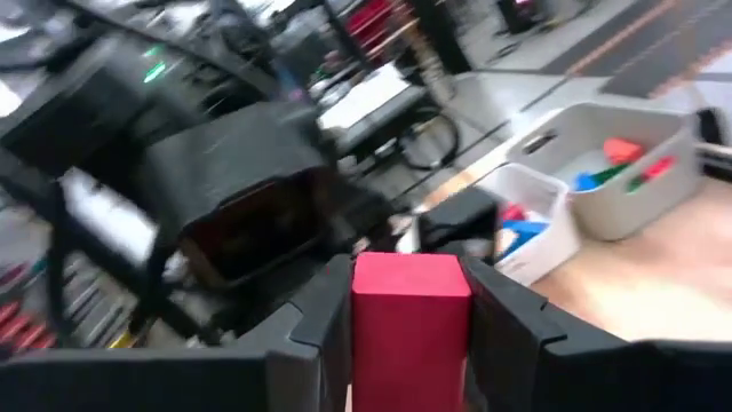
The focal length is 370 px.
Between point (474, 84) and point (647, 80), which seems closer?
point (647, 80)

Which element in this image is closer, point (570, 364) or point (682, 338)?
point (570, 364)

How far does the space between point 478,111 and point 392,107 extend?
2.629 meters

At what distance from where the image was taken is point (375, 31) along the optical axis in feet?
12.795

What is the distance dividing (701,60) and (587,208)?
2423mm

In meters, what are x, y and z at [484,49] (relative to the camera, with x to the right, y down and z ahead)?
(1.408, -1.975, 4.605)

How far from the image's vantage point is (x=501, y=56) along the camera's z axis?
4.287 meters

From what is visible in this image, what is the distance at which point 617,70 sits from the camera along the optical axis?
2491mm

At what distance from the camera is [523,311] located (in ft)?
0.233

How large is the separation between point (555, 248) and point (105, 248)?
24.45 inches

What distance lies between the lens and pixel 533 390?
6.6 centimetres

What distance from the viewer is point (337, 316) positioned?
0.075 meters

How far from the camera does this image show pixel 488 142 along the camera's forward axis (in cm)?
273.8

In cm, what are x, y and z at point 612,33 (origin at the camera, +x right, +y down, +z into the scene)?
(195.6, -141.8, 298.4)

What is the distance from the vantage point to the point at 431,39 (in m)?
4.035

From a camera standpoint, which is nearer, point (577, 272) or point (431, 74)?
point (577, 272)

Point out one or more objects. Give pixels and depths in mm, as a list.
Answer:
- red block (408, 321): 89 mm

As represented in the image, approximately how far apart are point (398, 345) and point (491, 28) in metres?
5.402
